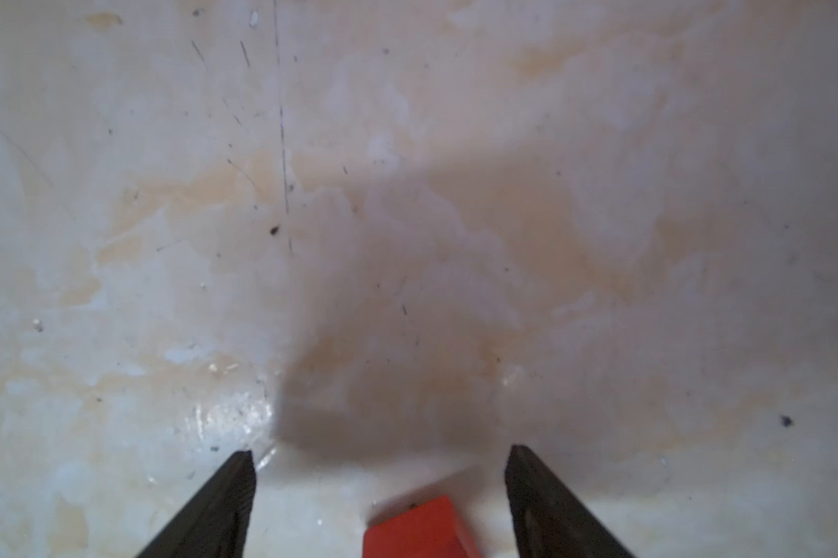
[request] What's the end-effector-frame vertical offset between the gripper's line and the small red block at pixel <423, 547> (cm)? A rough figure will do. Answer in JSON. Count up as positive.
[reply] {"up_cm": -2}
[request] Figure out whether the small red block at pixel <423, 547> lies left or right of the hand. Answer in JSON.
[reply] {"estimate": "right"}
